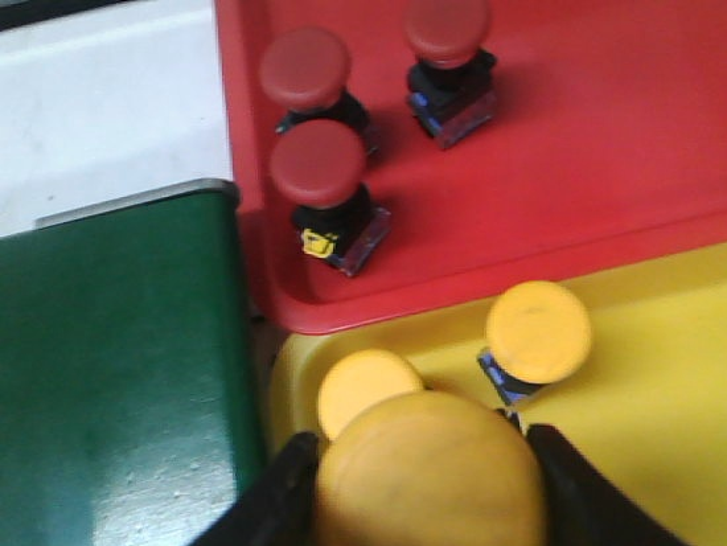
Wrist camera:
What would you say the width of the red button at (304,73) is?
Roughly 3.8 centimetres
